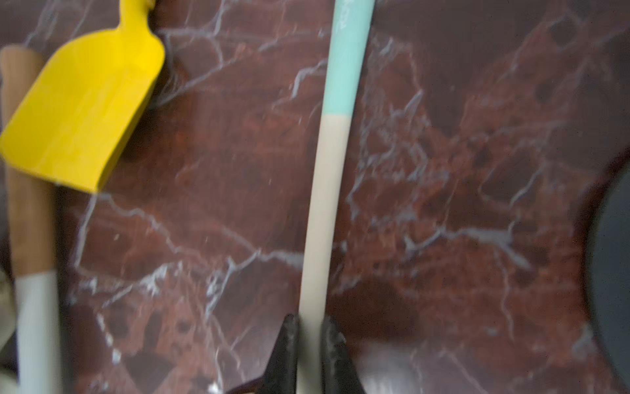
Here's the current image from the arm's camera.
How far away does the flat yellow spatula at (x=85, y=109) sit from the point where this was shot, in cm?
11.7

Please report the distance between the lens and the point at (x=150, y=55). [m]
0.120

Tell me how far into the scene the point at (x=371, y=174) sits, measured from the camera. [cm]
10.8

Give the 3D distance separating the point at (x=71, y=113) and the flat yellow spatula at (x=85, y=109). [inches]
0.3

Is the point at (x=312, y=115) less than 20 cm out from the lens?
yes

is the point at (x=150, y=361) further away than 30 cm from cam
no

